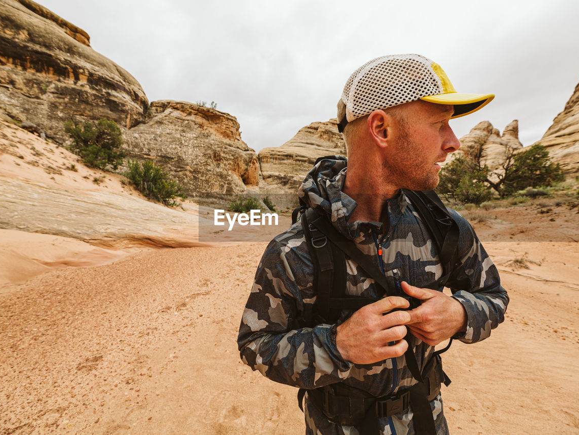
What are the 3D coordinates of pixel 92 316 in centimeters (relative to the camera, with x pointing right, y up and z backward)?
(-283, -143, -352)

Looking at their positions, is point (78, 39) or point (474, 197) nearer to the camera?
point (474, 197)

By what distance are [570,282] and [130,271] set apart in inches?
363

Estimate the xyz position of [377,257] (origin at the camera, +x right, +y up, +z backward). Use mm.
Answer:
(424, -191, -1124)

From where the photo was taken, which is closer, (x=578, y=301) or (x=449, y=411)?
(x=449, y=411)

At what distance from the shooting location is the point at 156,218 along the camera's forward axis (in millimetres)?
9283

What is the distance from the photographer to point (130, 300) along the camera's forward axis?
161 inches

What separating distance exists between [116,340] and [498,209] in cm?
1647

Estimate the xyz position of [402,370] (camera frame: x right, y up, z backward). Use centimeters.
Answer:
(54, -73, -112)

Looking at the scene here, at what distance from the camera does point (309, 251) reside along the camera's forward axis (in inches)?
42.1

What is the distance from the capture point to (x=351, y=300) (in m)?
1.01

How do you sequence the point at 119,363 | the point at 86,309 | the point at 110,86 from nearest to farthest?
the point at 119,363
the point at 86,309
the point at 110,86

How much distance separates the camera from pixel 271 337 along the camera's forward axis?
1.05 m

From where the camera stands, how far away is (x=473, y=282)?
4.03 feet

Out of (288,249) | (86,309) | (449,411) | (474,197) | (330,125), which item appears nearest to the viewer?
(288,249)

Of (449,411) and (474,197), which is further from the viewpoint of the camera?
(474,197)

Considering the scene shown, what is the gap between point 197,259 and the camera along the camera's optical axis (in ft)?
21.1

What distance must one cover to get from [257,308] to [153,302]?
3.82 m

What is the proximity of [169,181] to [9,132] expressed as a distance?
7.83m

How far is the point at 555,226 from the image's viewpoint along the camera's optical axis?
8187 millimetres

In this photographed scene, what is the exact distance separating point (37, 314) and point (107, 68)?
983 inches

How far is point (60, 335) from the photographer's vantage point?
3.06 meters

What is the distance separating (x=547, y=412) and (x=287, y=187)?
3369cm
